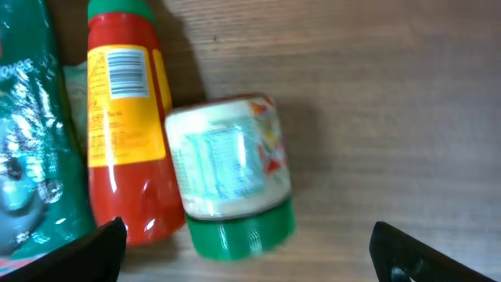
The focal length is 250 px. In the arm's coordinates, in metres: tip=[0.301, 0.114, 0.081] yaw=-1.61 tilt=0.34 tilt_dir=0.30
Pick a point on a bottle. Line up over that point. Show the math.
Bottle: at (227, 149)
Spot straight below the gripper: (255, 202)
Gap right in the image ~ -0.014 m
Gap up in the image ~ 0.027 m
Image right, in the arm's axes = (cos(yaw), sin(yaw)) = (cos(-1.61), sin(-1.61)) = (-0.039, -0.999)
Image up, in the arm's axes = (-sin(yaw), cos(yaw)) = (0.999, -0.039)
Move = gap right * image right + gap up * image up = -0.014 * (-0.039, -0.999) + 0.027 * (0.999, -0.039) = (0.028, 0.013) m
Goal = tip + move = (0.301, 0.114) + (0.028, 0.013) = (0.329, 0.127) m
Distance to move = sqrt(0.028**2 + 0.013**2) = 0.031 m
Already lined up (within 0.02 m)? 0.031 >= 0.02, so no
